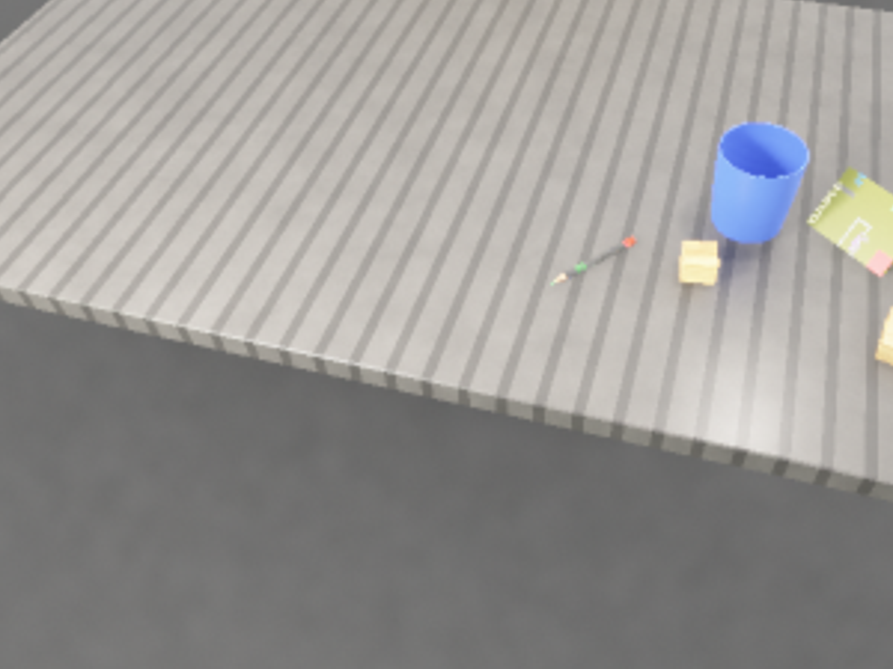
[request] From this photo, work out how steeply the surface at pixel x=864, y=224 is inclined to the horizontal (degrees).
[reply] 48°
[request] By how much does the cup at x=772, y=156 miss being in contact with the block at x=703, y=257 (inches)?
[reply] 1.5in
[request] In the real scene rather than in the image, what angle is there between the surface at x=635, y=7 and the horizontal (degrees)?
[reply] 0°
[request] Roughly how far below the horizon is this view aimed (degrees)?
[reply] 51°
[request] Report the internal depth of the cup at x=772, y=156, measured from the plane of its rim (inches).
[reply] 3.6in
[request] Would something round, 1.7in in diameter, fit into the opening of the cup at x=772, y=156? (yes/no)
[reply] yes
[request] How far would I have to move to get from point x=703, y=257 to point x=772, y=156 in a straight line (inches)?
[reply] 5.9in
